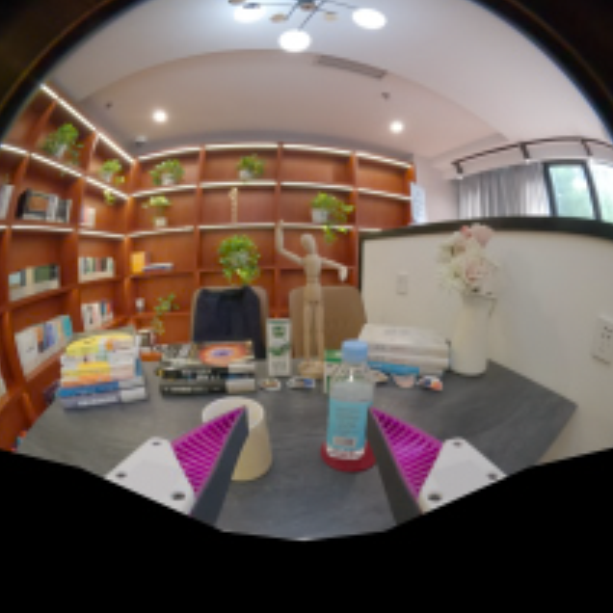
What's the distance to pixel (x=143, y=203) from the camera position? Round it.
218 centimeters
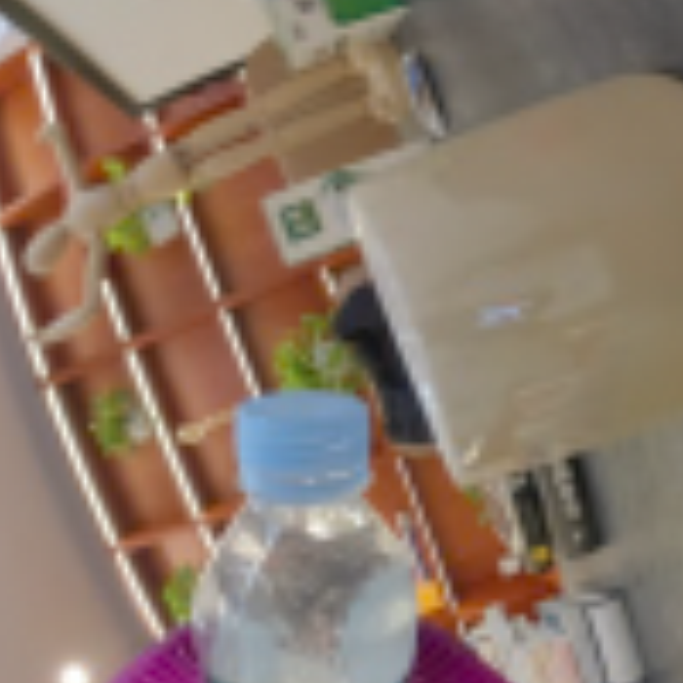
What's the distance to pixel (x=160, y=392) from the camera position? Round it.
253 centimeters
